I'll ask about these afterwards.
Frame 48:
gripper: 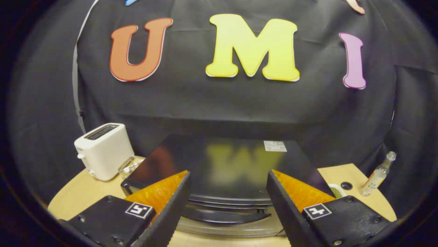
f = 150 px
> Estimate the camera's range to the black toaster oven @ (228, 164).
approx. 26.4 cm
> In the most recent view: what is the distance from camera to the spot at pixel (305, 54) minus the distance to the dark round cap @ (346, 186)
approx. 12.8 cm
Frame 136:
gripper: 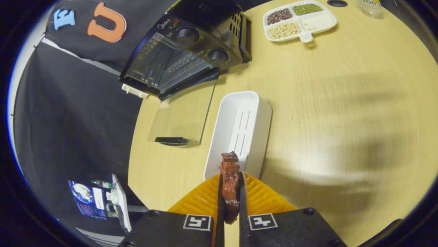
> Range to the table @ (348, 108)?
approx. 13.9 cm
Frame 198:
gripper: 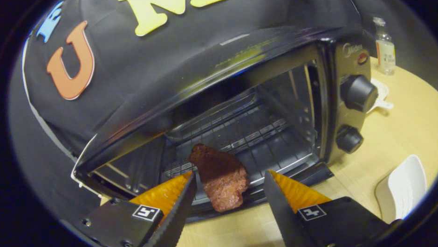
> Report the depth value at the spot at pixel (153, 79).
approx. 45.9 cm
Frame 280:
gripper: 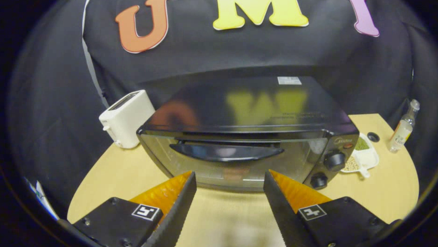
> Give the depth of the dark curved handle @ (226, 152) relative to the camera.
approx. 17.5 cm
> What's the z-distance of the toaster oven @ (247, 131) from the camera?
approx. 17.2 cm
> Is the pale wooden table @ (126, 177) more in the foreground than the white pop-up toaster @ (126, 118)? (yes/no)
yes
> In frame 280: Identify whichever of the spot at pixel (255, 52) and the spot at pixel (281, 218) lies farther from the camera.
the spot at pixel (255, 52)
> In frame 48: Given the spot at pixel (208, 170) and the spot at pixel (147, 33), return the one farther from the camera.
the spot at pixel (147, 33)
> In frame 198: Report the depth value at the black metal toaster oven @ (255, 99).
approx. 31.2 cm
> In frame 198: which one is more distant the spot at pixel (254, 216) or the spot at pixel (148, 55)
the spot at pixel (148, 55)
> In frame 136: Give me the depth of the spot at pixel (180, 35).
approx. 19.2 cm
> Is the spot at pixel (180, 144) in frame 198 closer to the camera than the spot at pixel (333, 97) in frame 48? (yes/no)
yes
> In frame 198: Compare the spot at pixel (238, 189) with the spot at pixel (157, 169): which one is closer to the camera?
the spot at pixel (238, 189)
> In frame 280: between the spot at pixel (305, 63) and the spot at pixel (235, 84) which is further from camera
the spot at pixel (305, 63)
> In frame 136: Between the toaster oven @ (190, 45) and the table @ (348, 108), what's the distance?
approx. 27.2 cm
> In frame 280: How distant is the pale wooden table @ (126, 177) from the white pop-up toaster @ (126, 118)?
approx. 22.9 cm
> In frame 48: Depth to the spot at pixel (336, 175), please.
approx. 41.8 cm
